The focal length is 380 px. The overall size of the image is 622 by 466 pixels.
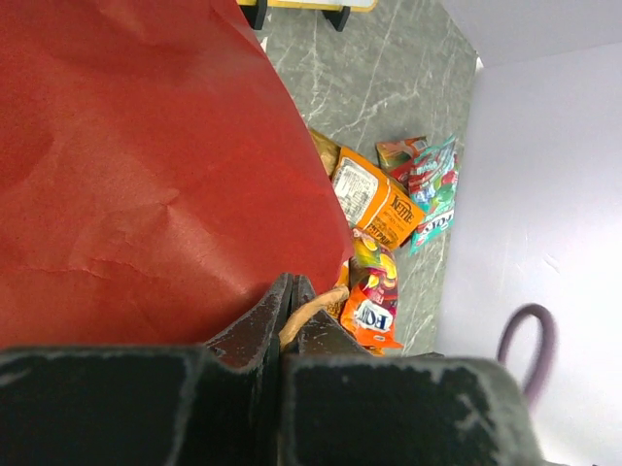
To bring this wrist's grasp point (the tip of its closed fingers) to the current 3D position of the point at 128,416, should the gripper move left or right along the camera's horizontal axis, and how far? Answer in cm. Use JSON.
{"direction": "left", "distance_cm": 1.6}

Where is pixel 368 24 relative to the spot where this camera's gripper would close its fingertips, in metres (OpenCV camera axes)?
(0.089, -0.343, 0.431)

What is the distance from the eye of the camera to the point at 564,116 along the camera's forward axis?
2.607ft

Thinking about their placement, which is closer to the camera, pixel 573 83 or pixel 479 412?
pixel 479 412

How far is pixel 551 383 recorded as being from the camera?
0.755 metres

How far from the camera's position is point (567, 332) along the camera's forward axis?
29.36 inches

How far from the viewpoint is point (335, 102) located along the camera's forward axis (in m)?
0.543

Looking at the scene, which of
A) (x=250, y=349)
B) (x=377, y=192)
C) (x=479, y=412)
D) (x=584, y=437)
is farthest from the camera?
(x=584, y=437)

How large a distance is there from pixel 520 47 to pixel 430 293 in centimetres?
57.8

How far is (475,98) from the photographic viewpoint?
932 mm

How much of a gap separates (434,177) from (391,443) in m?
0.587

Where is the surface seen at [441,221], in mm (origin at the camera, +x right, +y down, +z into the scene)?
(225, -24, 649)

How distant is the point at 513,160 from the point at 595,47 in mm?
264

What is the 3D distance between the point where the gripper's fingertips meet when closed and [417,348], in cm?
74.0

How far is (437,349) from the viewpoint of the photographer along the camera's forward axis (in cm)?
92.3

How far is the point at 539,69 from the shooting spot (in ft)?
2.756

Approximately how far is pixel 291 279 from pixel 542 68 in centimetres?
95.4

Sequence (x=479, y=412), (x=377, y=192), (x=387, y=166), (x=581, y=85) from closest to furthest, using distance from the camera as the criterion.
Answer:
(x=479, y=412) → (x=377, y=192) → (x=387, y=166) → (x=581, y=85)

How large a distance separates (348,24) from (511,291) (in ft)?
2.093

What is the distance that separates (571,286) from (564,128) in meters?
0.331

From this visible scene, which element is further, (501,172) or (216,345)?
(501,172)

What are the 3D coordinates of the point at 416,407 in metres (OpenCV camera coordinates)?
(0.009, 0.015, 0.032)

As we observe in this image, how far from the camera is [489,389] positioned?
0.109 ft

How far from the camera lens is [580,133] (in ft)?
2.526

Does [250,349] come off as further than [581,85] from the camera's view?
No

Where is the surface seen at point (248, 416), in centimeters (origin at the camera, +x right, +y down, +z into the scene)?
(-0.9, 2.6, 5.4)

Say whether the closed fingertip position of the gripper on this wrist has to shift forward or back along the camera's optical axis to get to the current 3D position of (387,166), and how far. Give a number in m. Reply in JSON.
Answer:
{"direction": "forward", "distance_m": 0.468}
